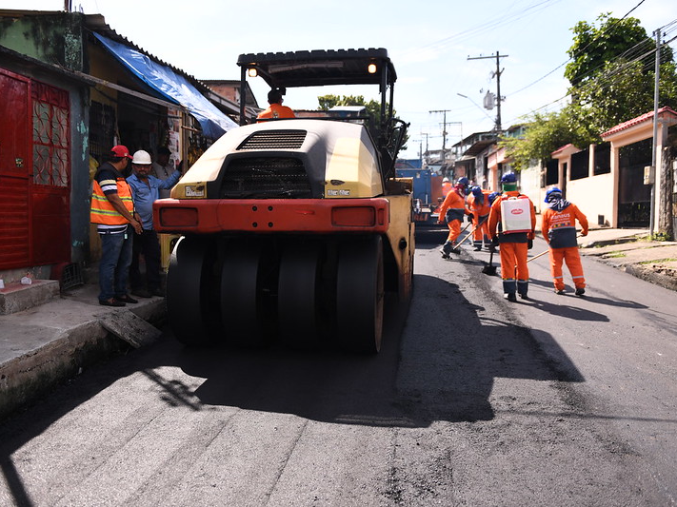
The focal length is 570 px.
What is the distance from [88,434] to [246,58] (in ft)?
14.2

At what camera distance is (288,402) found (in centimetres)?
371

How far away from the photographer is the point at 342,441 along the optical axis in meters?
3.11

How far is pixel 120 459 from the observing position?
2907 mm

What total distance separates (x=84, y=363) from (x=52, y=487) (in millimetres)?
2070

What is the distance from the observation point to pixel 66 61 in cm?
750

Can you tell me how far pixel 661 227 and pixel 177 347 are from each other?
12.7m

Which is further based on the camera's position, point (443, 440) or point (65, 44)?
point (65, 44)

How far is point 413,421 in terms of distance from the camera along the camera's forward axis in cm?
339

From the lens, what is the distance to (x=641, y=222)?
16509 mm

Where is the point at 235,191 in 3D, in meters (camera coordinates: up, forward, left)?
(0.49, 4.49, 0.81)

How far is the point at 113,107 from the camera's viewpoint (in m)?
8.29

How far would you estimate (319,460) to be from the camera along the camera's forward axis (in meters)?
2.89

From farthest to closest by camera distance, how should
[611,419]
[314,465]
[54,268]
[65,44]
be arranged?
[65,44], [54,268], [611,419], [314,465]

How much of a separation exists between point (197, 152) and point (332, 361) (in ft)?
23.2

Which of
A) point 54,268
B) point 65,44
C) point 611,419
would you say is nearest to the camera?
point 611,419

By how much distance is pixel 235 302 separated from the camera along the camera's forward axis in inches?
177

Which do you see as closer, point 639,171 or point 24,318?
point 24,318

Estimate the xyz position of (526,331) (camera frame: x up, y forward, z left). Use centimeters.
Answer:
(-77, 565, -184)

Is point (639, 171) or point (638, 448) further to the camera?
point (639, 171)

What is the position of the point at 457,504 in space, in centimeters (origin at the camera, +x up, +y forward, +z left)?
(-109, 249, -52)

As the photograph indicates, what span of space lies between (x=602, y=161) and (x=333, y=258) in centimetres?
1727

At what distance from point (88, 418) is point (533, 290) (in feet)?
20.7
